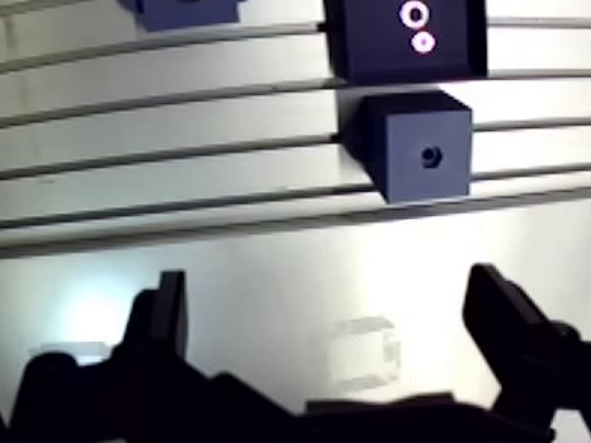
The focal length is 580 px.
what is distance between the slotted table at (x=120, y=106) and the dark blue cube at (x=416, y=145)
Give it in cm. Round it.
About 25 cm.

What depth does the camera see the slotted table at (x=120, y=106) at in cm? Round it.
About 48 cm.

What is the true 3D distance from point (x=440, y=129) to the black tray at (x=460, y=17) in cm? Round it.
About 11 cm.

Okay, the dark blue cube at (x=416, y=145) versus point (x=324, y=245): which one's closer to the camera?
The dark blue cube at (x=416, y=145).

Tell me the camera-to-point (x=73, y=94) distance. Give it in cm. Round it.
About 47 cm.

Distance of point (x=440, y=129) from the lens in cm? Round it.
About 45 cm.

